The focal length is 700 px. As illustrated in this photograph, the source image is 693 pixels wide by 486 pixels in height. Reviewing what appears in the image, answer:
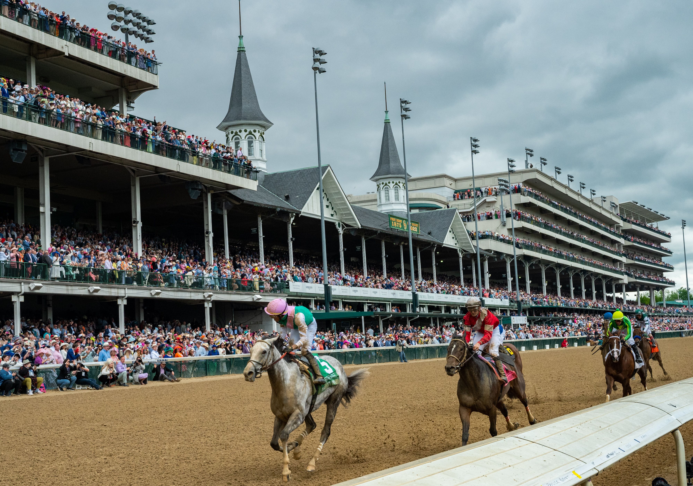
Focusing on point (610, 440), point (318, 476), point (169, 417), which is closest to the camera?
point (610, 440)

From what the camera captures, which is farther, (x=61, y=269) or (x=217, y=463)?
(x=61, y=269)

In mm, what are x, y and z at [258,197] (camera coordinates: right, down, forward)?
(-4487, -2330, 35812)

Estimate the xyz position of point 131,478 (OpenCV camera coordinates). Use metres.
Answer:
(-2.30, 2.52, 7.49)

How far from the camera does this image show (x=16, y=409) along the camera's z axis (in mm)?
13922

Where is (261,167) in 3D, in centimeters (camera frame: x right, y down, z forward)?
(-576, -512, 4759)

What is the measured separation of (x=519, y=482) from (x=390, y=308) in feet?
131

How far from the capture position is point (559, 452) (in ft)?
13.6

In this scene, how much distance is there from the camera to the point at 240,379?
2203 centimetres

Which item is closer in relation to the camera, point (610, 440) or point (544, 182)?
point (610, 440)

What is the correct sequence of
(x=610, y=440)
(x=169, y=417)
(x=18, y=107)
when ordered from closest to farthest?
(x=610, y=440), (x=169, y=417), (x=18, y=107)

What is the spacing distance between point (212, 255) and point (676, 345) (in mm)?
27327

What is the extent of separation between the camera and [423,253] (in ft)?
188

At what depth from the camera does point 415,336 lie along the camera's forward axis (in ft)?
116

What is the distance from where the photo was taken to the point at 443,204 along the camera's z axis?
259 feet

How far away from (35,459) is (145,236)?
26.6 m

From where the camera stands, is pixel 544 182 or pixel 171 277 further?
pixel 544 182

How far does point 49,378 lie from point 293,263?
2359 centimetres

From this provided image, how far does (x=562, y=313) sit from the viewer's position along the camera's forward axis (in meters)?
69.2

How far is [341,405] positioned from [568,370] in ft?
36.6

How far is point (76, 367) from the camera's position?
18234 mm

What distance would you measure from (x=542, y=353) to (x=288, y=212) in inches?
605

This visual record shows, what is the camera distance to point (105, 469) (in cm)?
800
